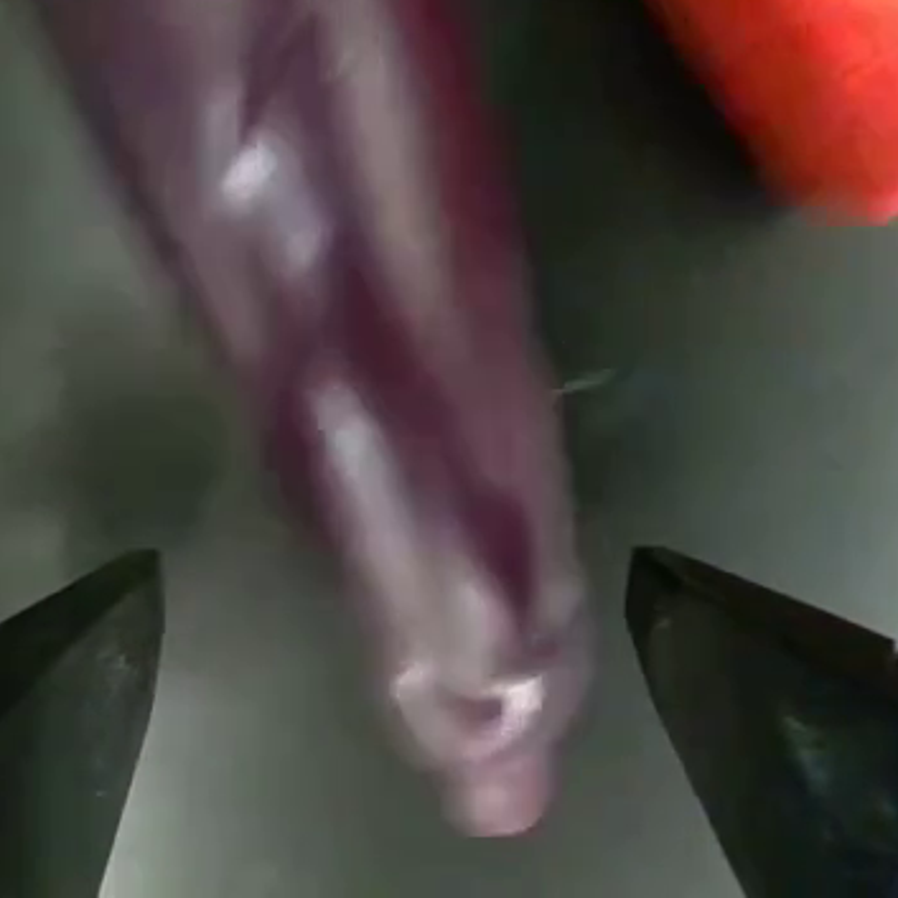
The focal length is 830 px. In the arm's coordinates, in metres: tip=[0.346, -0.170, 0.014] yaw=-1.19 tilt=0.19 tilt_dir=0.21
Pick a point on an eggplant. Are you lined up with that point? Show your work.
Eggplant: pixel (370, 365)
Where the gripper would land: (417, 585)
Offset right in the image ≈ -0.007 m
Offset up in the image ≈ 0.030 m
Image right, in the arm's axes = (cos(yaw), sin(yaw)) = (cos(-1.19), sin(-1.19)) = (0.372, -0.928)
Image up, in the arm's axes = (-sin(yaw), cos(yaw)) = (0.928, 0.372)
Move = offset right * image right + offset up * image up = -0.007 * (0.372, -0.928) + 0.030 * (0.928, 0.372) = (0.025, 0.018) m
New position = tip + move = (0.346, -0.170) + (0.025, 0.018) = (0.371, -0.152) m
Length of the move = sqrt(0.025^2 + 0.018^2) = 0.031 m
Lined up (within 0.02 m)? 0.031 >= 0.02, so no
